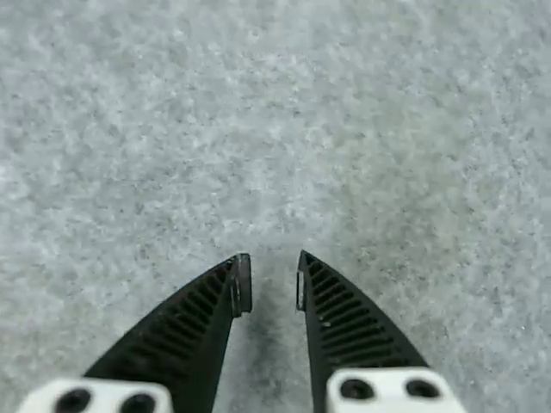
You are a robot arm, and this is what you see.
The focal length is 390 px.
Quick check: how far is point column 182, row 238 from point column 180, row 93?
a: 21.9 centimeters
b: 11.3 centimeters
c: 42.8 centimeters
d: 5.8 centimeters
d
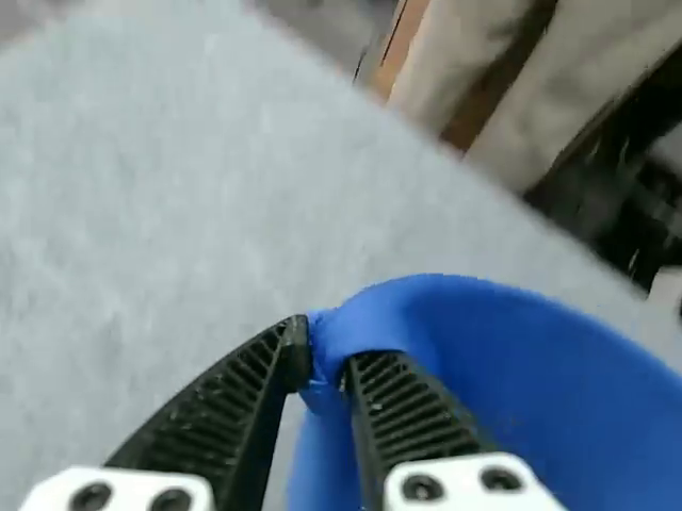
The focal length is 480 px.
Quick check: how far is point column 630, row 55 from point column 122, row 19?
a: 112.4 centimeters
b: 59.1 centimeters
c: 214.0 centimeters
b
